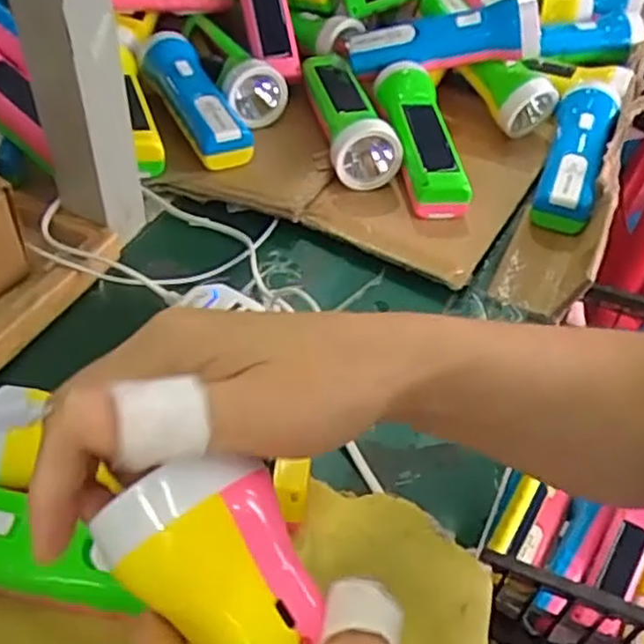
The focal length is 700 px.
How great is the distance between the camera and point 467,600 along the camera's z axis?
13.59 inches

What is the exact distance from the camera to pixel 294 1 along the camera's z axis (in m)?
0.68

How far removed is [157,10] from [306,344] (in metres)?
0.55

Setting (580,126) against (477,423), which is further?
(580,126)

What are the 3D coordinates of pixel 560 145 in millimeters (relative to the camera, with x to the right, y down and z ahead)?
(195, -144, 576)

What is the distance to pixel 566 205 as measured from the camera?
0.53m

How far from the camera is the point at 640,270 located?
1.41 meters

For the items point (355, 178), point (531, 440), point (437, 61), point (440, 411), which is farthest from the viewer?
point (437, 61)

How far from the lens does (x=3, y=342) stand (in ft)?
1.34

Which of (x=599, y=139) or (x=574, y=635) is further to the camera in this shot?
(x=574, y=635)

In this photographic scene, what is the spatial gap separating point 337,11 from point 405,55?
10.7cm

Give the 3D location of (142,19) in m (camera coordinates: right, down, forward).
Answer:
(-0.172, -0.290, 0.670)

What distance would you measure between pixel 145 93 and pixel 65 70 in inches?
7.87

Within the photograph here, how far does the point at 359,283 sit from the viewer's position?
0.50m

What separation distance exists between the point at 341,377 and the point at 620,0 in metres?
0.72

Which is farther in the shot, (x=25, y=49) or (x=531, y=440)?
(x=25, y=49)

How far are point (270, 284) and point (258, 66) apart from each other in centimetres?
20.2

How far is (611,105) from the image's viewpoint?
604 mm

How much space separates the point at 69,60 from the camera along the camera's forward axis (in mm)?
403

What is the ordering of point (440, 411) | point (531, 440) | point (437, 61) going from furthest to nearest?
point (437, 61), point (531, 440), point (440, 411)

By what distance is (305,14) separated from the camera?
2.231 ft

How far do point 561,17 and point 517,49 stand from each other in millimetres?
209

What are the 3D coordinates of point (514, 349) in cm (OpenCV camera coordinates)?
(7.2, 1.0, 26.5)
